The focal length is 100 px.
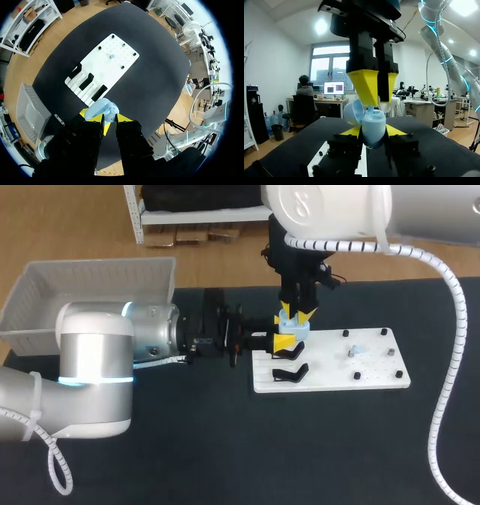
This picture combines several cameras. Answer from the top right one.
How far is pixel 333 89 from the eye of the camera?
2.428 m

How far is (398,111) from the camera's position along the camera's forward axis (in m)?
2.260

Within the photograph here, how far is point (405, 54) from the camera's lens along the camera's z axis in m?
2.722

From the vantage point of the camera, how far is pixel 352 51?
8.8 centimetres

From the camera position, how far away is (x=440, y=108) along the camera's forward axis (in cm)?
139.3

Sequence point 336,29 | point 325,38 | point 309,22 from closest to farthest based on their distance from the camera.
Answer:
point 336,29
point 309,22
point 325,38

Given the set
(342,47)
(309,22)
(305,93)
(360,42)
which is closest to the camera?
(360,42)

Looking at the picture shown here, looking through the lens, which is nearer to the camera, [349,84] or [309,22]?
[309,22]

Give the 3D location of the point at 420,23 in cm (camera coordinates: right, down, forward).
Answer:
(130.9, -152.8, 165.4)

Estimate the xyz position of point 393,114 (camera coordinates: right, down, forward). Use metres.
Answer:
(0.399, 0.343, 1.204)

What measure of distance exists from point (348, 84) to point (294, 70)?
1.855 m

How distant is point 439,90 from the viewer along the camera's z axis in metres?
1.352

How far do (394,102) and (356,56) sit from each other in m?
1.110

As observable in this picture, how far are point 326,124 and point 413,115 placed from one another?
4.471 feet

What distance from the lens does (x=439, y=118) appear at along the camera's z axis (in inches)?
50.80

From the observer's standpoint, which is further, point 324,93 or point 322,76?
point 322,76

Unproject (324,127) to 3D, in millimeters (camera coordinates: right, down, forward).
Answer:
(-216, 215, 503)

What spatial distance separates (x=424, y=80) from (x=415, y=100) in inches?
66.25

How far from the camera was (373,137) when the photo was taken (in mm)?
90

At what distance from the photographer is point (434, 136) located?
0.301 meters

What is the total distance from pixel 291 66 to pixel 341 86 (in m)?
1.732

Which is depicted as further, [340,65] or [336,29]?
[340,65]

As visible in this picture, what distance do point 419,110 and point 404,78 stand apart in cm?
160.1
